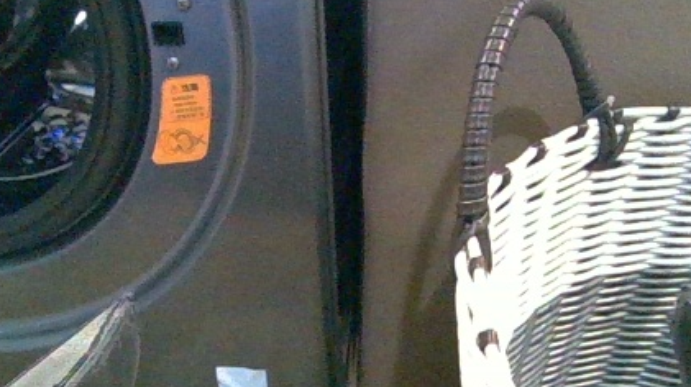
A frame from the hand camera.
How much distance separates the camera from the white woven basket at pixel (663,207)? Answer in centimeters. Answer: I'd say 40.3 centimeters.
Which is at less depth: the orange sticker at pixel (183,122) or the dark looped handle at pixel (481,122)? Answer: The nearer one is the dark looped handle.
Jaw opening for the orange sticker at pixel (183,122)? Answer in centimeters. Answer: The orange sticker at pixel (183,122): about 3.3 centimeters.
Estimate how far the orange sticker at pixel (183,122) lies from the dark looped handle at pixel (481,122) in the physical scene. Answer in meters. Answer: Close to 0.217 meters.
